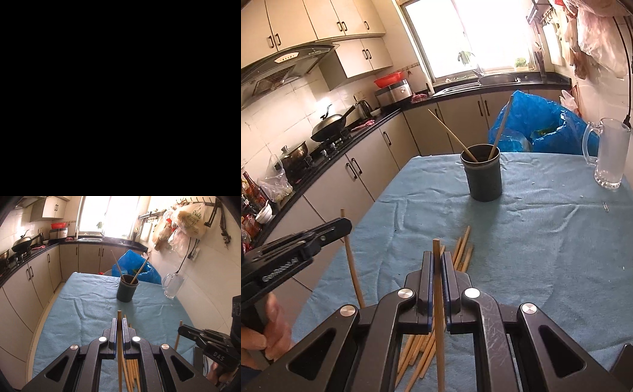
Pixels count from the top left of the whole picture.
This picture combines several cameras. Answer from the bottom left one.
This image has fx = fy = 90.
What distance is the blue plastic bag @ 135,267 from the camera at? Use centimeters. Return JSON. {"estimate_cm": 83}
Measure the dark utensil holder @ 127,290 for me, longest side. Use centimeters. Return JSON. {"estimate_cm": 13}
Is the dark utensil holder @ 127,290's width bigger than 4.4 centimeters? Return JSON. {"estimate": true}
